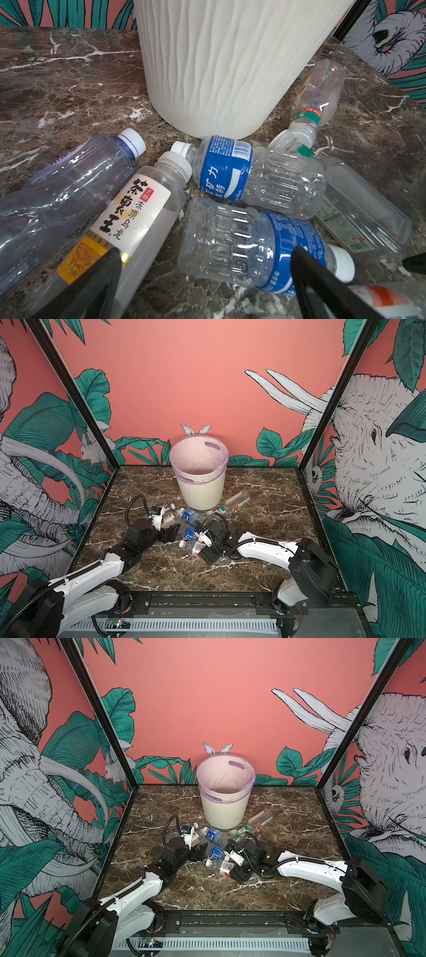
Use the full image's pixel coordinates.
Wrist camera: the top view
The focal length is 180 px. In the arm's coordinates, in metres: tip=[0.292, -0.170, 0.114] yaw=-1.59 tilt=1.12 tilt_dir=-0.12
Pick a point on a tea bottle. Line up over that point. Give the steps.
Tea bottle: pixel (131, 218)
Where the gripper would land: (188, 270)
Offset right in the picture ≈ -0.048 m
Offset up in the picture ≈ 0.031 m
Picture right, in the arm's axes = (cos(yaw), sin(yaw)) = (cos(-1.59), sin(-1.59)) = (-0.019, -1.000)
Picture up, in the arm's axes = (-sin(yaw), cos(yaw)) = (1.000, -0.019)
Move = offset right × picture right + offset up × picture up = -0.048 × (-0.019, -1.000) + 0.031 × (1.000, -0.019) = (0.032, 0.047) m
Target = tip + move = (0.292, -0.170) + (0.032, 0.047) = (0.324, -0.123) m
Distance to move = √(0.032² + 0.047²) = 0.057 m
Already lined up (within 0.02 m)? 0.057 ≥ 0.02, so no
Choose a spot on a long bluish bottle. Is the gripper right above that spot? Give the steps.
Long bluish bottle: pixel (36, 201)
Where the gripper would land: (188, 270)
Offset right in the picture ≈ -0.121 m
Offset up in the picture ≈ 0.042 m
Picture right, in the arm's axes = (cos(yaw), sin(yaw)) = (cos(-1.59), sin(-1.59)) = (-0.019, -1.000)
Picture up, in the arm's axes = (-sin(yaw), cos(yaw)) = (1.000, -0.019)
Move = offset right × picture right + offset up × picture up = -0.121 × (-0.019, -1.000) + 0.042 × (1.000, -0.019) = (0.044, 0.120) m
Target = tip + move = (0.292, -0.170) + (0.044, 0.120) = (0.336, -0.050) m
Distance to move = √(0.044² + 0.120²) = 0.128 m
Lined up (within 0.02 m)? 0.128 ≥ 0.02, so no
